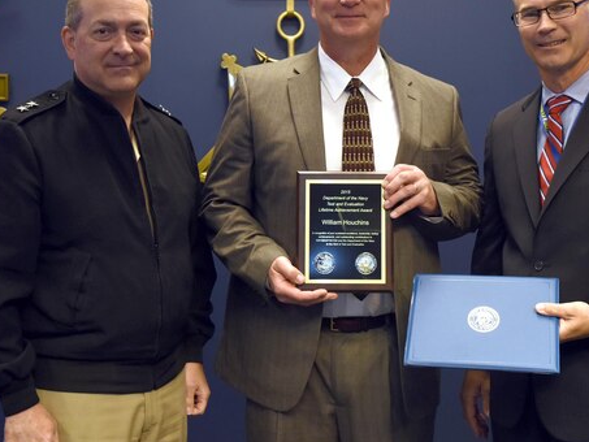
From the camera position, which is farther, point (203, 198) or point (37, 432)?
point (203, 198)

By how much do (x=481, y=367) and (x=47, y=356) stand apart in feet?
3.31

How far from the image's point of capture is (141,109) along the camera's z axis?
205cm

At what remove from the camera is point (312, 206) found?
188 cm

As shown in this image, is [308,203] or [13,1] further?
[13,1]

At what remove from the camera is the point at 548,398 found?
1803 millimetres

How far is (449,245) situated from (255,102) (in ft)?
5.72

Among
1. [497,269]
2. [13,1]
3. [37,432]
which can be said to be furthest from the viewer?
[13,1]

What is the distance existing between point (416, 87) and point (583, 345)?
832 mm

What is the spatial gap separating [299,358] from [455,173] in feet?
2.29

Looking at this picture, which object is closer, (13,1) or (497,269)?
(497,269)

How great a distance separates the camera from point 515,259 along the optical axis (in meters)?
1.90

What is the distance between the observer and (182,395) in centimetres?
206

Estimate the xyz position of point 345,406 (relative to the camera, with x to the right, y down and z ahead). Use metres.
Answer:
(0.13, 0.49, 2.01)

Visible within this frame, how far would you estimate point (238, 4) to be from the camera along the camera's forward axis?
11.3ft

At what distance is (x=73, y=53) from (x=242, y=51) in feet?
5.27

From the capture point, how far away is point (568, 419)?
177 centimetres

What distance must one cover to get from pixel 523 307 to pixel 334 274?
46 cm

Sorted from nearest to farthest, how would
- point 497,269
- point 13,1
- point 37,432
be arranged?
point 37,432 → point 497,269 → point 13,1

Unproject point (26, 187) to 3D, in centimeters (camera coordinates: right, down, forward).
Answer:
(-61, -8, 177)

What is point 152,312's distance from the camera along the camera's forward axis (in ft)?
6.13

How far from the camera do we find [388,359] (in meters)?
2.00

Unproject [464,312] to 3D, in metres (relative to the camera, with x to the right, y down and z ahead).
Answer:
(0.40, 0.21, 1.75)
